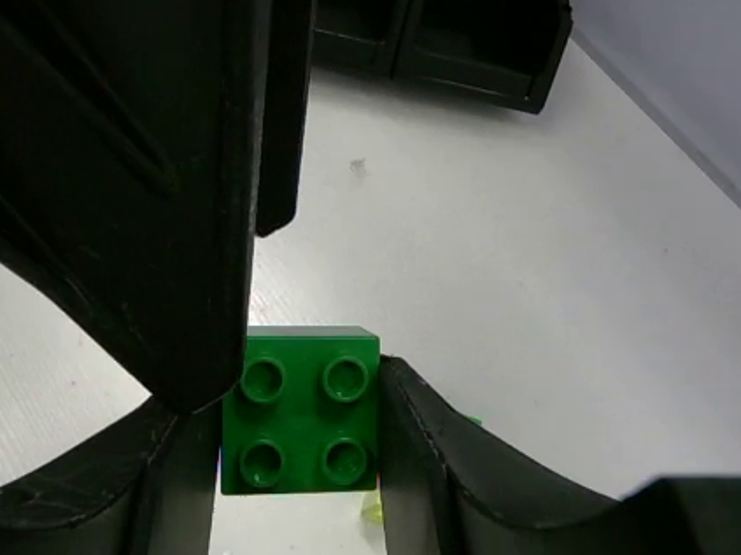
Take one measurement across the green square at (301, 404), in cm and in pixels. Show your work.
Actual span ≈ 3.2 cm
Edges: (301, 328), (301, 491)
Span in the image = 491 - 328 = 163 px
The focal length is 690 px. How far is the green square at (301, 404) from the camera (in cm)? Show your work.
Distance from the camera = focal length * actual span / span in the image = 690 * 3.2 / 163 = 13.5 cm
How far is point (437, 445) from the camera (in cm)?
9.2
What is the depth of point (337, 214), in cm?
47.9
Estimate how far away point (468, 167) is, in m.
0.519
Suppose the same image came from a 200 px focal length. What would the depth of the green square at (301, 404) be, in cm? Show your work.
Distance from the camera = focal length * actual span / span in the image = 200 * 3.2 / 163 = 3.9 cm
